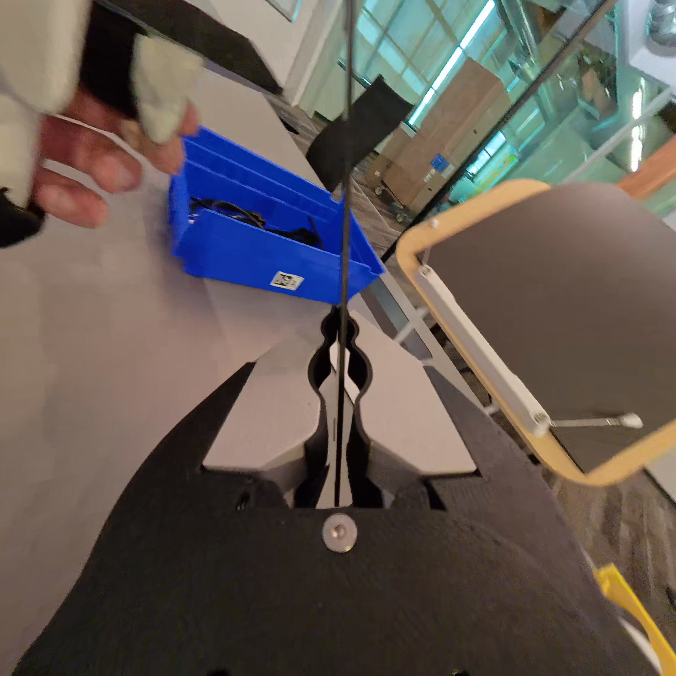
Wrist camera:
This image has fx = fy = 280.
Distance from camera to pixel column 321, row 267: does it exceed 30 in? no
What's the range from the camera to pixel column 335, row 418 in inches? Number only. 14.1
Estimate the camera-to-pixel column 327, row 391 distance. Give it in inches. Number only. 14.9
